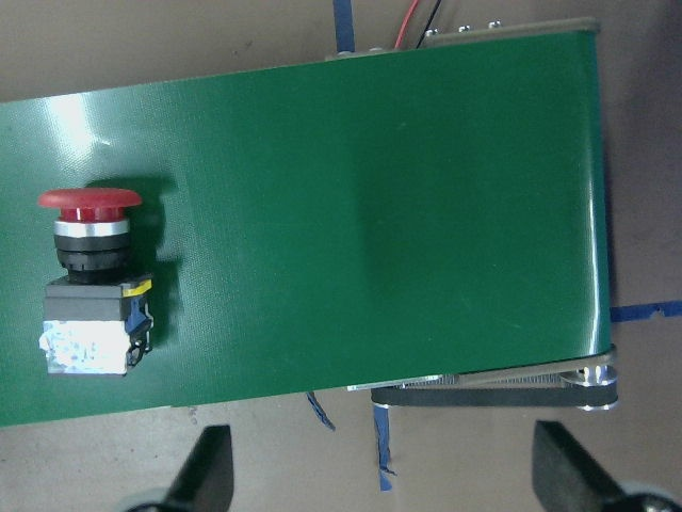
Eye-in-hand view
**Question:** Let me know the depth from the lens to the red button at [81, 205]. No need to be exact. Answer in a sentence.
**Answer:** The red button at [81, 205] appears at a camera distance of 8in.

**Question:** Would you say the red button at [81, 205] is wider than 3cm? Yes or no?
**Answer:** no

